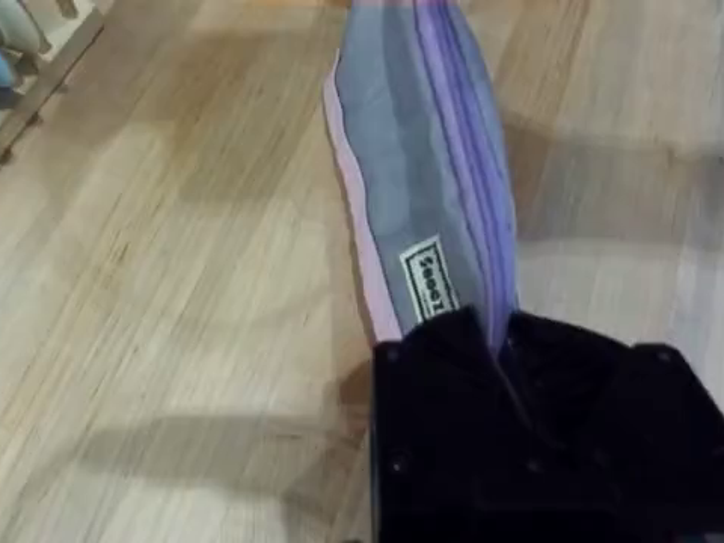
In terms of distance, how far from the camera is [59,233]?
0.278 metres

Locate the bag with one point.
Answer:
[418, 166]

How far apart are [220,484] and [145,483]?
0.033 meters

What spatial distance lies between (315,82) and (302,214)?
0.088 meters

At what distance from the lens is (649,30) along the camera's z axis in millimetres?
378

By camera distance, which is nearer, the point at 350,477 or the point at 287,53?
the point at 350,477

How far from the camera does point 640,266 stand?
0.314m

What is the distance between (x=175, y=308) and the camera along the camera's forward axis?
27.2 cm

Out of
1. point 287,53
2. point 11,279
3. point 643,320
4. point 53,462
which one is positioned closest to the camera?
point 53,462

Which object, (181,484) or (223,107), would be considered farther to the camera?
(223,107)

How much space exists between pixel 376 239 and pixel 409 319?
0.040 metres

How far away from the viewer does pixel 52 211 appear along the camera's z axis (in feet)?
0.923

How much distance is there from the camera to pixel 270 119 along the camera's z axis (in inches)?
12.44

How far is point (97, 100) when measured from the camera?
306 mm

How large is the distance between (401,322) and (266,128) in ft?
0.491

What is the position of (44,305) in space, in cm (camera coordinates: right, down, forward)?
(-15.4, 1.6, 26.5)

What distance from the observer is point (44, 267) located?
0.271 m

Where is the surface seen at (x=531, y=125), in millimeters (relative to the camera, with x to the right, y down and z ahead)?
(104, -89, 338)
